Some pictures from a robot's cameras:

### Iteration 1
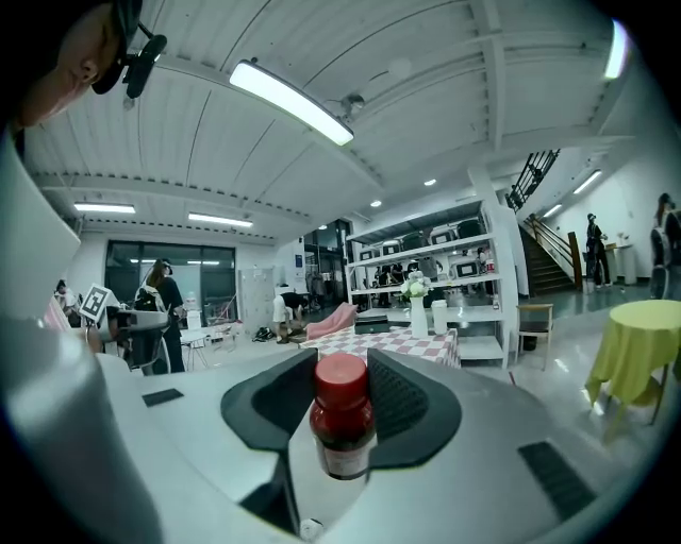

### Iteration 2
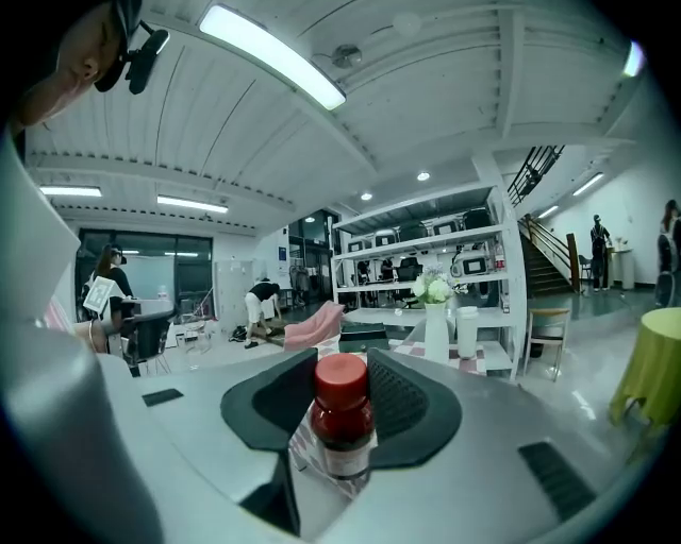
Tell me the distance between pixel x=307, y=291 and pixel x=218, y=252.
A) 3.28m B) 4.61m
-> A
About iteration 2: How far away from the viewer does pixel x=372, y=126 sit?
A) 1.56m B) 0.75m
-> A
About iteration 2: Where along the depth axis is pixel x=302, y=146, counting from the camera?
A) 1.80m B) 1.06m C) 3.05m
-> A
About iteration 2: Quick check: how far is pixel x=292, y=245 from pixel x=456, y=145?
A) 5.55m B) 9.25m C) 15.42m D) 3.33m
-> A
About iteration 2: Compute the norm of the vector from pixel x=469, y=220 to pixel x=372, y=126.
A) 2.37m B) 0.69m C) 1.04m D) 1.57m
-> D
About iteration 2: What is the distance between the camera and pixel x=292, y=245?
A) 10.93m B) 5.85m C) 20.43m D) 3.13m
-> B
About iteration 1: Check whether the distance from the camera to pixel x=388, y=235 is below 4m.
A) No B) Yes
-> B
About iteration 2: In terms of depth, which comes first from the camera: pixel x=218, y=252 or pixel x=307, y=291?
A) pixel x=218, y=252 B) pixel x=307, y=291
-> A
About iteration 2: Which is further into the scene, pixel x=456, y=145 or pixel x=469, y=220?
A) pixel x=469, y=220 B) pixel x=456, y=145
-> B
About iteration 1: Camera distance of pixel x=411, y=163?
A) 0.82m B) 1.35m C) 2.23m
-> C
